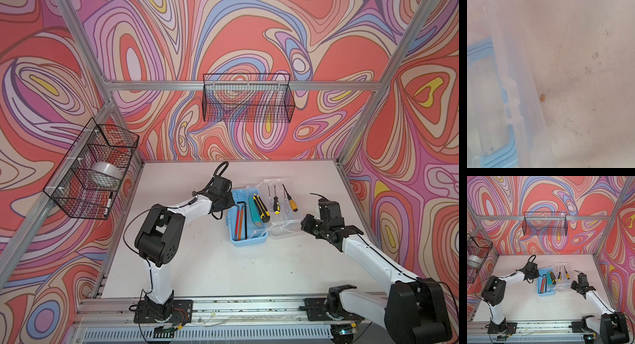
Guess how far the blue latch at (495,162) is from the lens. 18.1 centimeters
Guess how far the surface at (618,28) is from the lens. 17.0 centimeters
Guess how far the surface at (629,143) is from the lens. 15.0 centimeters
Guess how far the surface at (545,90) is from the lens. 18.1 centimeters
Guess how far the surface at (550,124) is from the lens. 17.3 centimeters
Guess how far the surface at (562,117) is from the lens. 17.1 centimeters
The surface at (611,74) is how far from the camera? 16.5 centimeters
